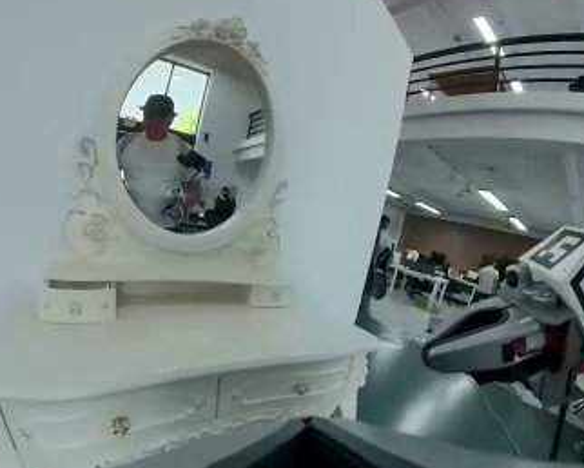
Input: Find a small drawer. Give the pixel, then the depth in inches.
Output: (x=77, y=302), 20.1 in
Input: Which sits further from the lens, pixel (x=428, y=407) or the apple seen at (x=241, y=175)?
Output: no apple in this image
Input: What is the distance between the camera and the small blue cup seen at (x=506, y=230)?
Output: no small blue cup visible
